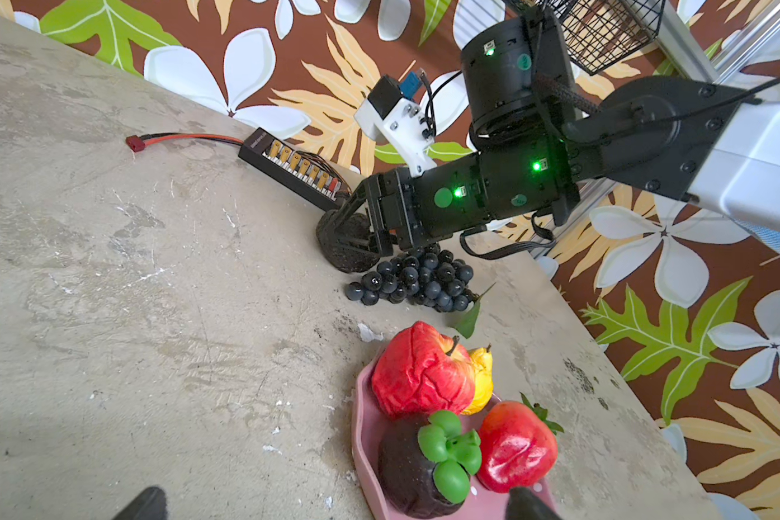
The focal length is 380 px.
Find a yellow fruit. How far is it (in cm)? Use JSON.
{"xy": [482, 355], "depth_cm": 31.5}
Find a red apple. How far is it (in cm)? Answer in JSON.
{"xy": [422, 377], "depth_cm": 26.5}
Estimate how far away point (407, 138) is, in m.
0.334
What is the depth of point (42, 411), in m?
0.194
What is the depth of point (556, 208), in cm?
27.7
